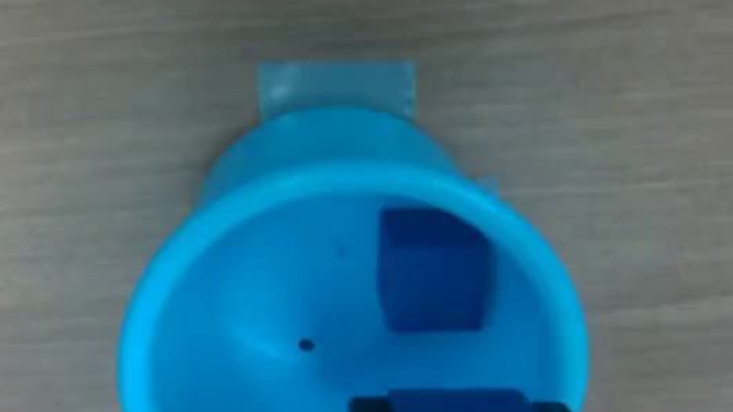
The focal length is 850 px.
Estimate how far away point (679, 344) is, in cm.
26.6
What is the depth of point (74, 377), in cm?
27.1
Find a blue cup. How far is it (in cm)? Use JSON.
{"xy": [254, 327], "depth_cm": 25.4}
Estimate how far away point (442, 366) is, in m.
0.237
